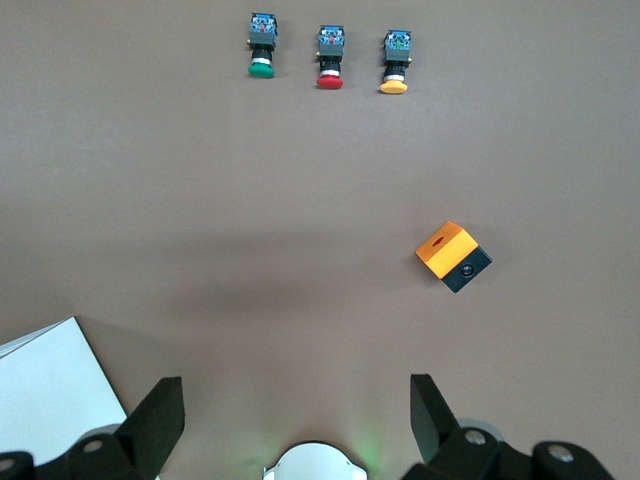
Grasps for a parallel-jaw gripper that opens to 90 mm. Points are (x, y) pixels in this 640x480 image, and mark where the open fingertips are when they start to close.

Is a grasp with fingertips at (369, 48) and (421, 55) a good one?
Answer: Yes

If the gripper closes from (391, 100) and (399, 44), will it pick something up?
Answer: No

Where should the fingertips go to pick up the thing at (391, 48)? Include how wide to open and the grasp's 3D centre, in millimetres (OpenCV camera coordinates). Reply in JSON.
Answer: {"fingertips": [[375, 63], [415, 65]], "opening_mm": 57, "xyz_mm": [107, -259, 562]}

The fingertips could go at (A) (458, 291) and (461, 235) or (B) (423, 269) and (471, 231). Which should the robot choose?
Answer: B

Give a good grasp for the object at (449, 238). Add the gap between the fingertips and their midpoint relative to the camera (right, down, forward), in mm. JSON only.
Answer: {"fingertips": [[431, 275], [474, 236]], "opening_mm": 85, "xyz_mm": [194, 21, 578]}

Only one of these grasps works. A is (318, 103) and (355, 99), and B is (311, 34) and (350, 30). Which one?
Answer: B

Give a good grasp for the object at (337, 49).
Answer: [[310, 58], [349, 59]]

